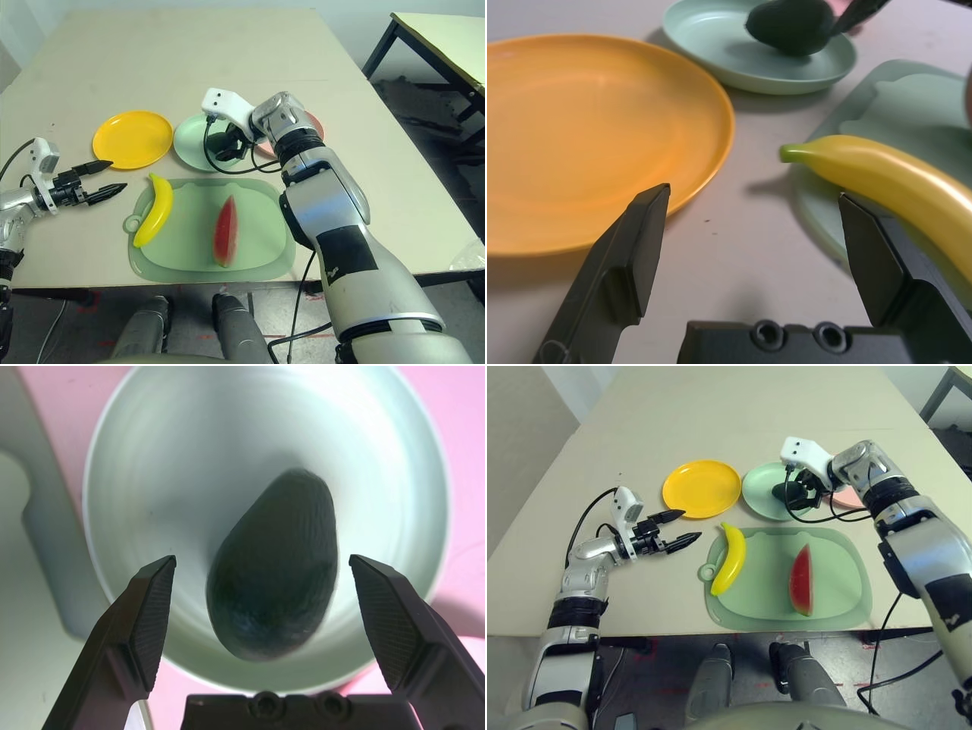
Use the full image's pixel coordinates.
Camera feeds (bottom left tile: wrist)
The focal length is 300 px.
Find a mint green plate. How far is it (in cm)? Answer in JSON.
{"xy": [159, 465], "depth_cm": 15.5}
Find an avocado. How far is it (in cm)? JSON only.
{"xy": [277, 564], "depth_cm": 11.2}
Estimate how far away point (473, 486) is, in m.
0.195
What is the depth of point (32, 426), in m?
0.147
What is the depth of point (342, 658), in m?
0.168
